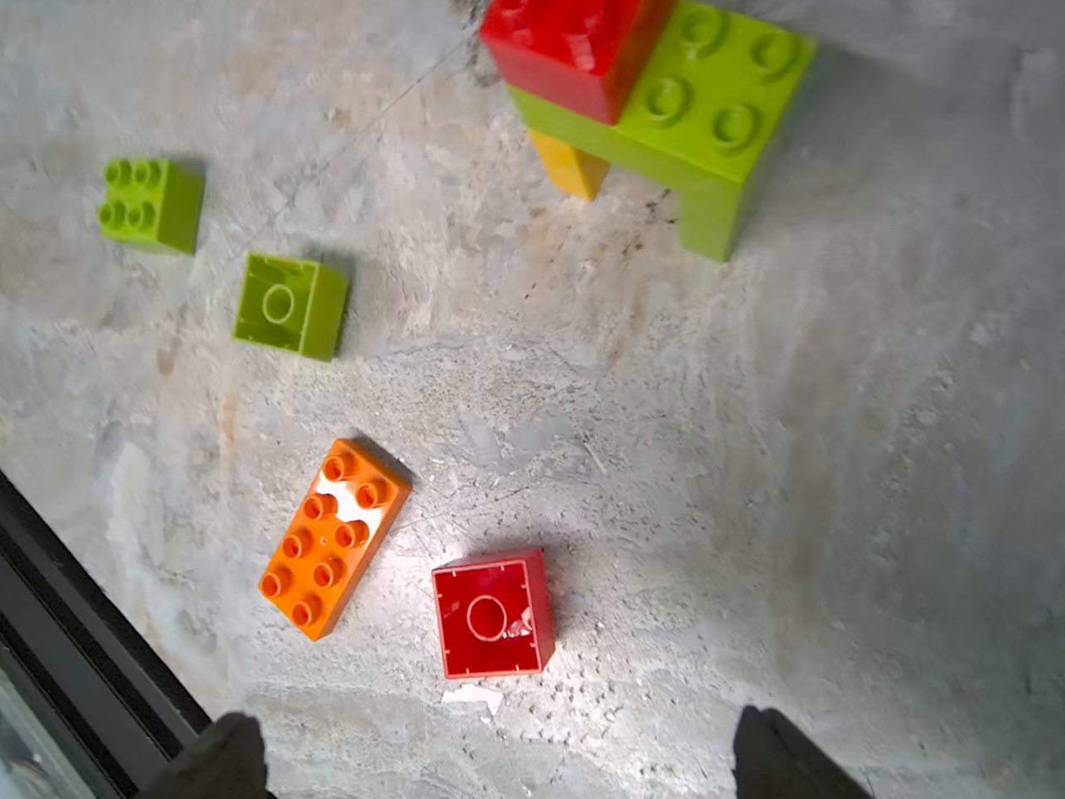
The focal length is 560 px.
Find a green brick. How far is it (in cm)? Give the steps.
Pixel: (291, 309)
Opposite edges: (242, 295), (343, 316)
Apparent size = sqrt((343 - 242)^2 + (316 - 295)^2) = 103 px
Physical size: about 3.9 cm
Depth = focal length * physical size / apparent size = 560 * 3.9 / 103 = 21.2 cm
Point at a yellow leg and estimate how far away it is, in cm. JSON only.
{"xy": [575, 170], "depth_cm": 17.0}
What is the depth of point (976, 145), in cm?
15.7
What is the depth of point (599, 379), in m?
0.186
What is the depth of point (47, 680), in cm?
25.3
